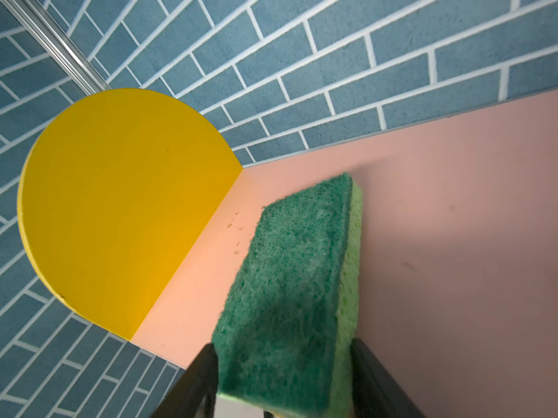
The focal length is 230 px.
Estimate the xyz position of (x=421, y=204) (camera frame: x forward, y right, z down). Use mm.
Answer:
(139, 84, -2)

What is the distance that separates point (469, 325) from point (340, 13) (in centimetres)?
30.9

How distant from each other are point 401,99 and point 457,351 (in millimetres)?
304

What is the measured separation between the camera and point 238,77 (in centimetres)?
37.5

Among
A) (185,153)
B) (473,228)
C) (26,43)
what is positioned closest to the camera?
(473,228)

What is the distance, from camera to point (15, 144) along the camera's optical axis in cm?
40.4

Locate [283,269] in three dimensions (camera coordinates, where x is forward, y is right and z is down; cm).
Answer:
(12.2, 0.2, 3.0)

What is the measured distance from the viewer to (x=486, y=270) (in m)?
0.100

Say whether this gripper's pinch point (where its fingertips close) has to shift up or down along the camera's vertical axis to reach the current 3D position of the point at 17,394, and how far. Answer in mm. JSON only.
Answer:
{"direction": "down", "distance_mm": 230}

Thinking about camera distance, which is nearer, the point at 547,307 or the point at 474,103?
the point at 547,307

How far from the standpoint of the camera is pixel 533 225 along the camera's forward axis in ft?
0.340

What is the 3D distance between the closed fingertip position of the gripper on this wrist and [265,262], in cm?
4.9

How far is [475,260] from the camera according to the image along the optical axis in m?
0.104

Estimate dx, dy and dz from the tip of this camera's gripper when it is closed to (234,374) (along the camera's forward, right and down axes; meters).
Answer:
(0.003, -0.018, 0.010)

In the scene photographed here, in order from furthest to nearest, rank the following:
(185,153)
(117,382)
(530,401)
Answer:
(117,382) → (185,153) → (530,401)

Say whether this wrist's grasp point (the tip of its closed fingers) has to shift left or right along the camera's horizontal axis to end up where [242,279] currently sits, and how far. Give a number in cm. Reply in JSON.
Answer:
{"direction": "left", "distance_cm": 2.0}

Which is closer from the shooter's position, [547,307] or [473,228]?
[547,307]

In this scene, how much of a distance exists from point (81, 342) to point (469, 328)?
61.1 cm

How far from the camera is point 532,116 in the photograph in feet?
0.482

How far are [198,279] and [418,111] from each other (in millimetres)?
326

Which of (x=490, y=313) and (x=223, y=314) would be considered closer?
(x=490, y=313)

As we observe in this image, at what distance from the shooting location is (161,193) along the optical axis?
8.21 inches

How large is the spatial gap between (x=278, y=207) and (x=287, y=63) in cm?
24.8

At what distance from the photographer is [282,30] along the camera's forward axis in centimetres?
30.8

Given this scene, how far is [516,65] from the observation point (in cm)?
24.8

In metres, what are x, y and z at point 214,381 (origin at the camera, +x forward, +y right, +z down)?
(0.085, -0.024, 0.060)
